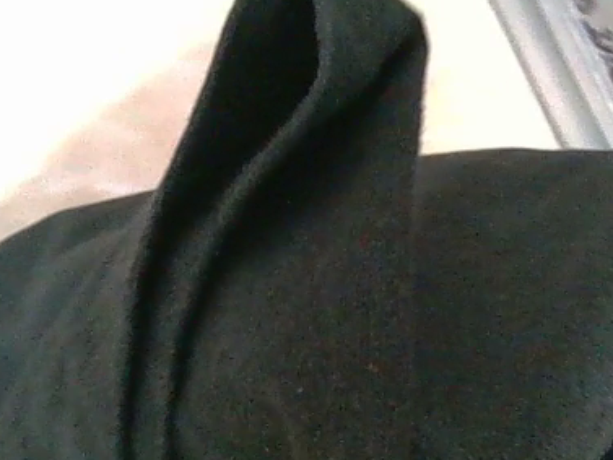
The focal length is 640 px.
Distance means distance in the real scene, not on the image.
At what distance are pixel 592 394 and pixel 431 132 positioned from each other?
8.59 inches

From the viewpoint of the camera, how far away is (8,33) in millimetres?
275

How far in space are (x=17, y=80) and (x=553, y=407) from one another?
10.28 inches

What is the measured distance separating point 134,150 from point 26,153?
0.136ft

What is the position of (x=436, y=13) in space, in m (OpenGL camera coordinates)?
(0.058, 0.095, -0.288)

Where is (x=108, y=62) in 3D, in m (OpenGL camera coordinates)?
(-0.080, 0.068, -0.275)

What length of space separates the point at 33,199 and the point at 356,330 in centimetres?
22.1

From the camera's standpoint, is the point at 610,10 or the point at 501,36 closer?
the point at 501,36

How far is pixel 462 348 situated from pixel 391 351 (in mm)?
12

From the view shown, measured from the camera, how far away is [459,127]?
0.28m

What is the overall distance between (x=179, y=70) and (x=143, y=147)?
36 millimetres

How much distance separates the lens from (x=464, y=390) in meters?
0.07

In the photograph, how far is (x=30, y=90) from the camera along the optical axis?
27.1cm

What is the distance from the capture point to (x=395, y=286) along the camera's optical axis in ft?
0.24

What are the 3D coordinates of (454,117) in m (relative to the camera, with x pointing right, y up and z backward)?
(0.065, 0.049, -0.280)

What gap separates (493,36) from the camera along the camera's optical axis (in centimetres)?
28.8

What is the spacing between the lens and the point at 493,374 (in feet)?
0.24

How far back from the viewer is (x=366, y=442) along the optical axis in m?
0.07

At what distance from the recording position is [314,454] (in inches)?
2.89
